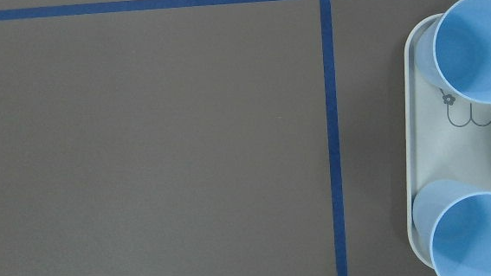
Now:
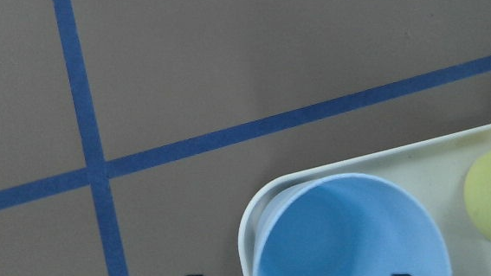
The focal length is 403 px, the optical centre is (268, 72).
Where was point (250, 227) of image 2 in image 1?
[412, 43]
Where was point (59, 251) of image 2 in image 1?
[297, 31]
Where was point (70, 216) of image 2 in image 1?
[306, 13]
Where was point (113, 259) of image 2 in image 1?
[326, 42]
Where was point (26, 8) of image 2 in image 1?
out of view
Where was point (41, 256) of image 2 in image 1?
[287, 31]
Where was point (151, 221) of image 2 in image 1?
[351, 26]
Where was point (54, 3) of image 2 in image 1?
out of view
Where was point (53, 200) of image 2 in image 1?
[297, 2]
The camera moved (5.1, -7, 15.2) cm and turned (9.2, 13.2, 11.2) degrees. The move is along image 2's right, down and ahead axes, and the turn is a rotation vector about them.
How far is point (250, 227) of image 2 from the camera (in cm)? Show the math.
Same point in image 1: (412, 43)
Lens distortion: small
Corrected for the turn = (412, 43) rotated by (-9.2, -13.2, -11.2) degrees = (312, 90)
Parallax in y = 90 - 227 = -137 px
Pixels from centre = 90 - 72 = 18 px
Depth = (focal length · move down - pixels from centre · move ahead) / parallax = (403 · (-7) - 18 · 15.2) / (-137) = (-2821 - 273.6) / (-137) = -3094.6 / (-137) = 22.6 cm
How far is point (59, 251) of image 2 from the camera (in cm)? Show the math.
Same point in image 1: (297, 31)
Lens distortion: small
Corrected for the turn = (297, 31) rotated by (-9.2, -13.2, -11.2) degrees = (202, 100)
Parallax in y = 100 - 251 = -151 px
Pixels from centre = 100 - 72 = 28 px
Depth = (focal length · move down - pixels from centre · move ahead) / parallax = (403 · (-7) - 28 · 15.2) / (-151) = (-2821 - 425.6) / (-151) = -3246.6 / (-151) = 21.5 cm
